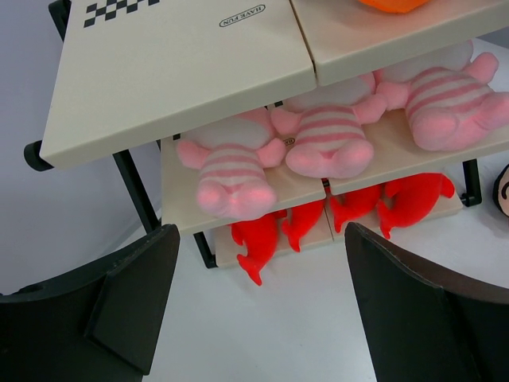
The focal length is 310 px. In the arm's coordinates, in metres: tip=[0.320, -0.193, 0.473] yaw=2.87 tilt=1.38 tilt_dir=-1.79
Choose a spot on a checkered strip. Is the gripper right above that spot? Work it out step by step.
Checkered strip: at (110, 12)
Where the gripper would land: (334, 326)
Gap right in the image ≈ -0.166 m
Gap up in the image ≈ 0.263 m
Image right, in the arm's axes = (cos(yaw), sin(yaw)) = (cos(2.87), sin(2.87)) = (-0.963, 0.268)
Image up, in the arm's axes = (-sin(yaw), cos(yaw)) = (-0.268, -0.963)
Move = gap right × image right + gap up × image up = -0.166 × (-0.963, 0.268) + 0.263 × (-0.268, -0.963) = (0.089, -0.298) m
New position = tip + move = (0.320, -0.193) + (0.089, -0.298) = (0.409, -0.491) m
Length of the move = √(0.089² + (-0.298)²) = 0.311 m
Lined up (within 0.02 m)? 0.311 ≥ 0.02, so no
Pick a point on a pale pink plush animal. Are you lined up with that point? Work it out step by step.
Pale pink plush animal: at (328, 115)
Where the gripper would land: (334, 326)
Gap right in the image ≈ 0.037 m
Gap up in the image ≈ 0.195 m
Image right, in the arm's axes = (cos(yaw), sin(yaw)) = (cos(2.87), sin(2.87)) = (-0.963, 0.268)
Image up, in the arm's axes = (-sin(yaw), cos(yaw)) = (-0.268, -0.963)
Move = gap right × image right + gap up × image up = 0.037 × (-0.963, 0.268) + 0.195 × (-0.268, -0.963) = (-0.088, -0.178) m
New position = tip + move = (0.320, -0.193) + (-0.088, -0.178) = (0.232, -0.371) m
Length of the move = √((-0.088)² + (-0.178)²) = 0.199 m
Lined up (within 0.02 m)? 0.199 ≥ 0.02, so no
